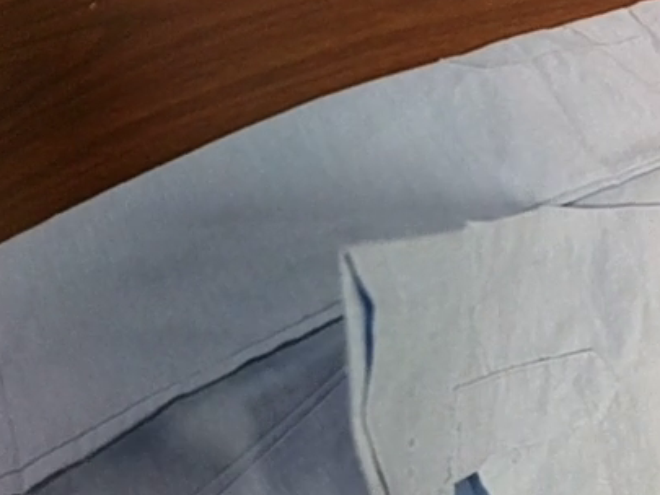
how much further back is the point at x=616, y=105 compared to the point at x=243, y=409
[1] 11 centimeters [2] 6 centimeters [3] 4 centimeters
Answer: [3] 4 centimeters
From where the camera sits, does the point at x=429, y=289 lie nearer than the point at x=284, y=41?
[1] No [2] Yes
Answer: [2] Yes
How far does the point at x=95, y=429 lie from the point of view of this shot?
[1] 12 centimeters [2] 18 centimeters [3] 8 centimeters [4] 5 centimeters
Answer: [2] 18 centimeters
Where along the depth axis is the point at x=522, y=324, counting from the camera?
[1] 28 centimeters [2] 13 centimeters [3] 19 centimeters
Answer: [3] 19 centimeters
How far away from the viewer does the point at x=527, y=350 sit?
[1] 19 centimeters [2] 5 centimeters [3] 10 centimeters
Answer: [1] 19 centimeters
